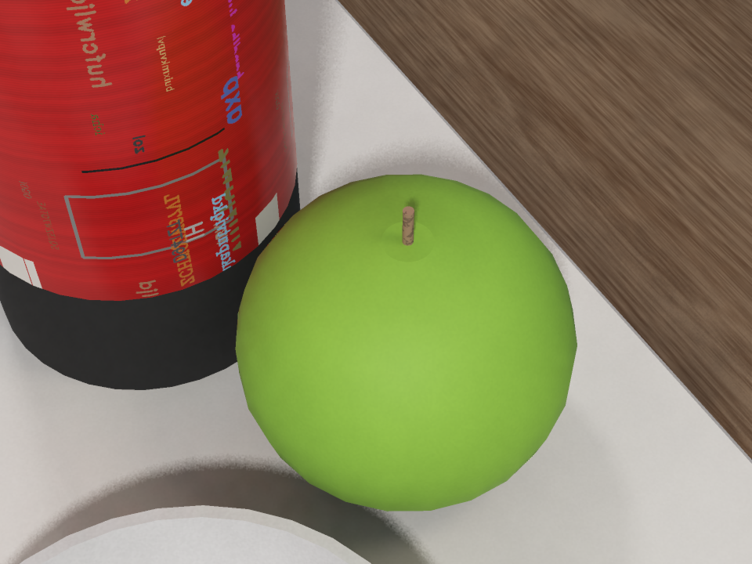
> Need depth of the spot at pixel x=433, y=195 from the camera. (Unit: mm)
Approximately 298 mm.
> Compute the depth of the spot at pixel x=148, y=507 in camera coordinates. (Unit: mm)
Roughly 331 mm from the viewpoint.
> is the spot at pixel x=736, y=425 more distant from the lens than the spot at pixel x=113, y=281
Yes
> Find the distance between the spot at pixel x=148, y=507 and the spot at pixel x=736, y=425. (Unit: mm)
roughly 1203 mm
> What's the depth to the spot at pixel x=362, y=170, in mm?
I'd say 403 mm.
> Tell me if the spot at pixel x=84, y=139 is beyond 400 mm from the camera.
No
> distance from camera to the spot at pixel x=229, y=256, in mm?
It's about 325 mm away.
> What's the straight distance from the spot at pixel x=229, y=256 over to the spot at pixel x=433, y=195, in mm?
Approximately 58 mm.
